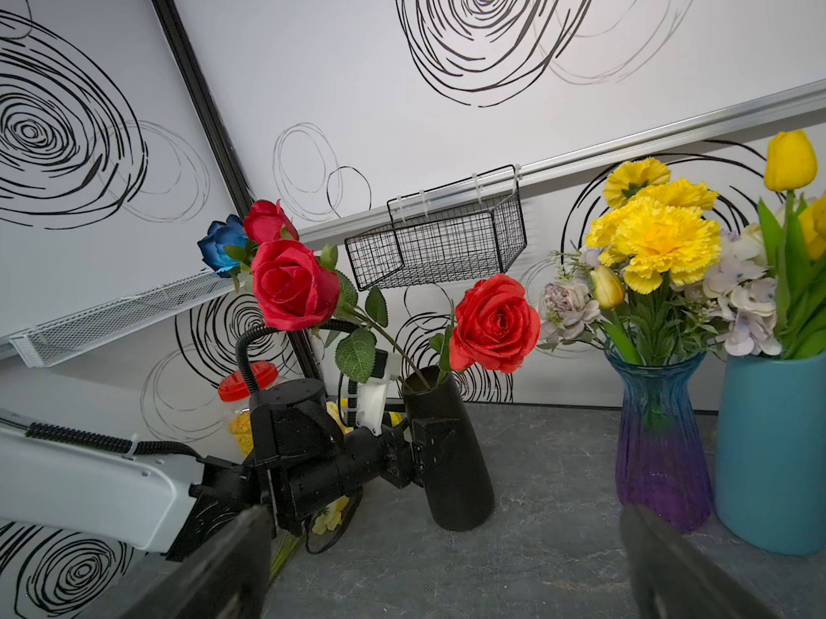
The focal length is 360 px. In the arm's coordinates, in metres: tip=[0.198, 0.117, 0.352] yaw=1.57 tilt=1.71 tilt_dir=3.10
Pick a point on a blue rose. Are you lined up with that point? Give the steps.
Blue rose: at (227, 233)
Spot straight below the gripper: below the image
Offset right in the image ~ -0.242 m
Offset up in the image ~ 0.351 m
Image right, in the arm's axes = (cos(yaw), sin(yaw)) = (cos(1.57), sin(1.57)) = (0.001, 1.000)
Image up, in the arm's axes = (-sin(yaw), cos(yaw)) = (-1.000, 0.001)
Move = offset right * image right + offset up * image up = -0.242 * (0.001, 1.000) + 0.351 * (-1.000, 0.001) = (-0.351, -0.242) m
New position = tip + move = (0.198, 0.117) + (-0.351, -0.242) = (-0.153, -0.125) m
Length of the move = sqrt((-0.351)**2 + (-0.242)**2) = 0.426 m
Lined up (within 0.02 m)? 0.426 >= 0.02, so no
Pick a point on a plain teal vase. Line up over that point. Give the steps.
Plain teal vase: at (773, 443)
Spot straight below the gripper: below the image
Offset right in the image ~ 0.278 m
Offset up in the image ~ 0.221 m
Image right, in the arm's axes = (cos(yaw), sin(yaw)) = (cos(1.57), sin(1.57)) = (0.001, 1.000)
Image up, in the arm's axes = (-sin(yaw), cos(yaw)) = (-1.000, 0.001)
Move = offset right * image right + offset up * image up = 0.278 * (0.001, 1.000) + 0.221 * (-1.000, 0.001) = (-0.221, 0.278) m
New position = tip + move = (0.198, 0.117) + (-0.221, 0.278) = (-0.023, 0.395) m
Length of the move = sqrt((-0.221)**2 + 0.278**2) = 0.355 m
Lined up already (within 0.02 m)? 0.355 >= 0.02, so no
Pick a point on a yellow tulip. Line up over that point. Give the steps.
Yellow tulip: at (791, 168)
Spot straight below the gripper: below the image
Offset right in the image ~ 0.297 m
Offset up in the image ~ 0.242 m
Image right, in the arm's axes = (cos(yaw), sin(yaw)) = (cos(1.57), sin(1.57)) = (0.001, 1.000)
Image up, in the arm's axes = (-sin(yaw), cos(yaw)) = (-1.000, 0.001)
Move = offset right * image right + offset up * image up = 0.297 * (0.001, 1.000) + 0.242 * (-1.000, 0.001) = (-0.242, 0.297) m
New position = tip + move = (0.198, 0.117) + (-0.242, 0.297) = (-0.044, 0.414) m
Length of the move = sqrt((-0.242)**2 + 0.297**2) = 0.383 m
Lined up already (within 0.02 m)? 0.383 >= 0.02, so no
